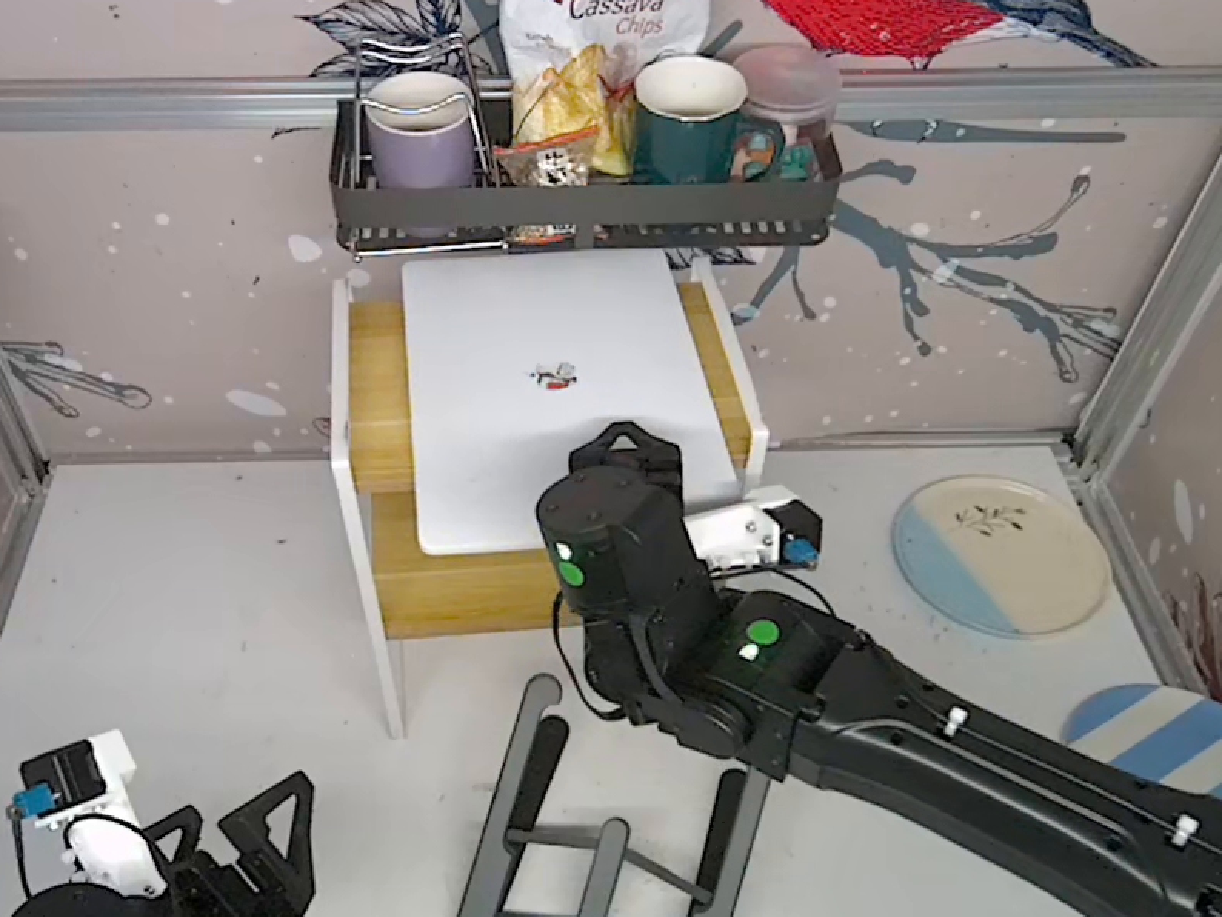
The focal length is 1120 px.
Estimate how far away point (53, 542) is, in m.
1.19
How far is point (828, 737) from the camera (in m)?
0.51
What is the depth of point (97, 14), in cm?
91.3
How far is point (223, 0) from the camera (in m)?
0.92
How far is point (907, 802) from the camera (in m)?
0.51
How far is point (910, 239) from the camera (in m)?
1.12
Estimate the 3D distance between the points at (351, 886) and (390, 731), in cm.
14.3
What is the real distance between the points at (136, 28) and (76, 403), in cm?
44.3
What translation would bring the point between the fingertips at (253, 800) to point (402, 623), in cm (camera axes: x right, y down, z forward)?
7.3, -9.5, 20.4
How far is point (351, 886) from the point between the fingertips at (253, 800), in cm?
25.6
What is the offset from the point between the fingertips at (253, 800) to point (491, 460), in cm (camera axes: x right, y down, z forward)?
14.6, -21.4, 6.2
